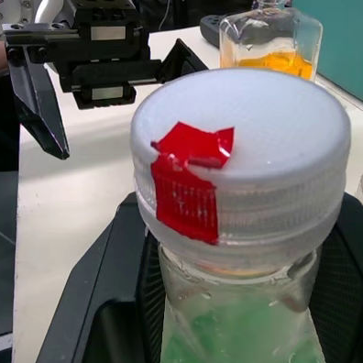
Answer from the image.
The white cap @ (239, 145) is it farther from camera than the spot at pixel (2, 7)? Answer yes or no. No
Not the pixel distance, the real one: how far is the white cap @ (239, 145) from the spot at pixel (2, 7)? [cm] 25.3 centimetres
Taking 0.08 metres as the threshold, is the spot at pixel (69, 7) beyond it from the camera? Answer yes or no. Yes
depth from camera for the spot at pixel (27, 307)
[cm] 25.0 centimetres
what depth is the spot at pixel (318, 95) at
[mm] 63 millimetres
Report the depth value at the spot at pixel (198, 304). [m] 0.073 metres
